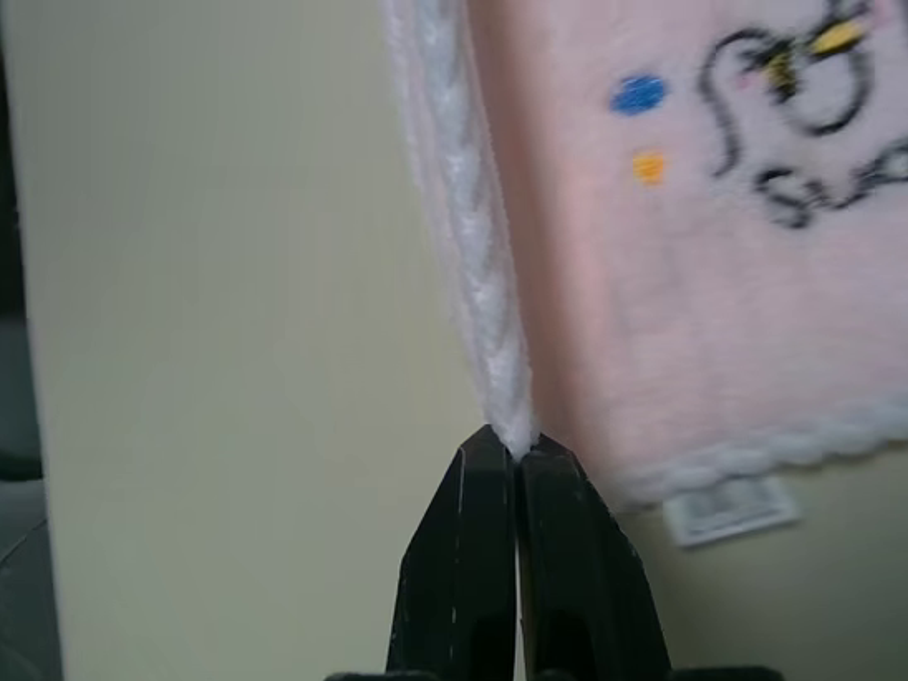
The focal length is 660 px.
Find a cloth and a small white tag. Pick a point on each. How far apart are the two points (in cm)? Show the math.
Cloth: at (743, 178), depth ≈ 13.8 cm
Small white tag: at (739, 506), depth ≈ 13.5 cm
Difference in the image plane ≈ 7.0 cm
Depth difference = 13.8 - 13.5 = 0.3 cm
Distance = √(difference in the image plane² + depth difference²) = √(7.0² + 0.3²) = 7.0 cm
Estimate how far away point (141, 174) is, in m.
0.174
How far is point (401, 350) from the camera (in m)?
0.154
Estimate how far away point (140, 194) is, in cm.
17.4
